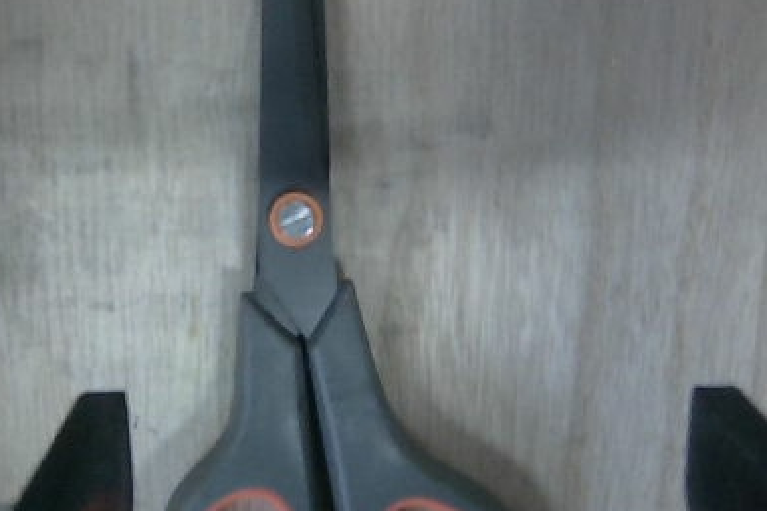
Must the jaws be moved left so they line up with the scissors at (316, 444)? Yes or no?
yes
Would the gripper still be short of the scissors at (316, 444) after advancing 0.6 inches in the direction it points? Yes or no?
yes
